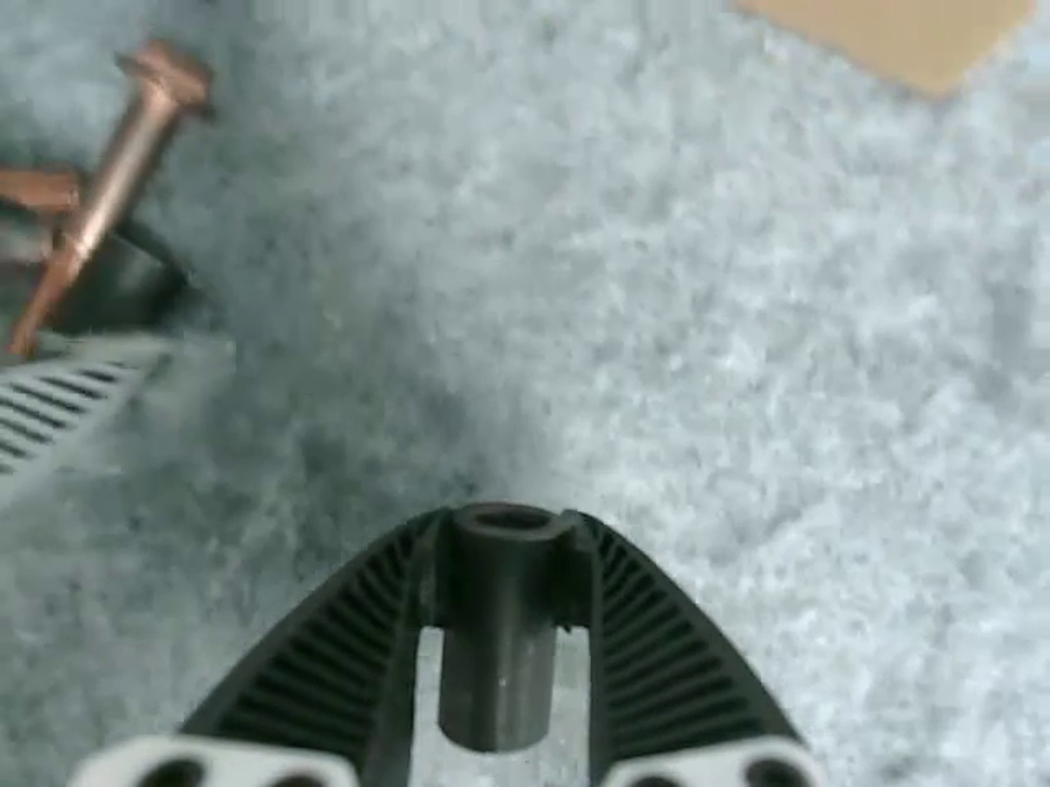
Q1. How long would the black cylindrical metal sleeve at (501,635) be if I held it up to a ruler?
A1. approx. 3.7 cm

